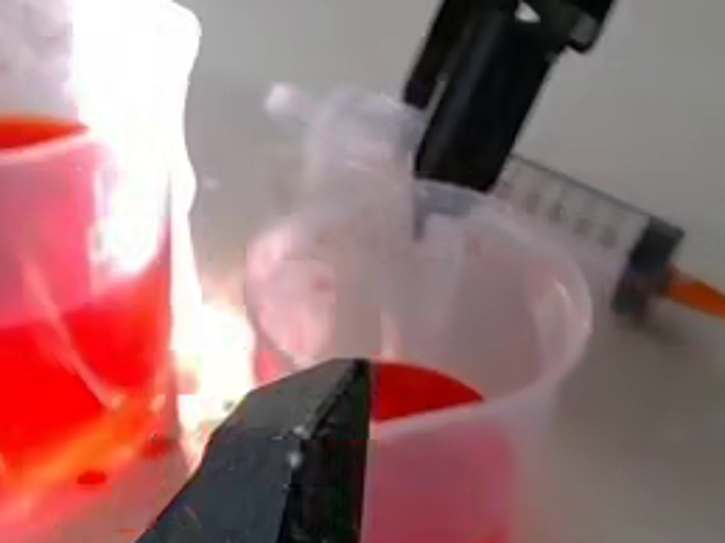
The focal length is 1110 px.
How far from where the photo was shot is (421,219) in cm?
27.7

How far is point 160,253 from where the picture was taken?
295 mm

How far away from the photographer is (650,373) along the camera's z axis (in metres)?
0.351

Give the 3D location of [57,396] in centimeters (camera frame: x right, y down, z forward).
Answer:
(-7.6, 3.2, 28.5)

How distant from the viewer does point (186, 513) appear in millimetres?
72

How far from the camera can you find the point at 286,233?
0.271m

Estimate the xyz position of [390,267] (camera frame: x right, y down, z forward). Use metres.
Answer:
(0.007, -0.001, 0.281)

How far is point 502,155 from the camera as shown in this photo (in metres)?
0.340

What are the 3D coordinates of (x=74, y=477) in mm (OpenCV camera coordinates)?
(-77, 56, 303)

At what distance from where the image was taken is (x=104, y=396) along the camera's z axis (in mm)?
295

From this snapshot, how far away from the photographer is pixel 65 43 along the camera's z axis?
30.5cm

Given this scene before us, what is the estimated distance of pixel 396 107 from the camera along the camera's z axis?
372mm

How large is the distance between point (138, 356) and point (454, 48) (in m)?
0.132
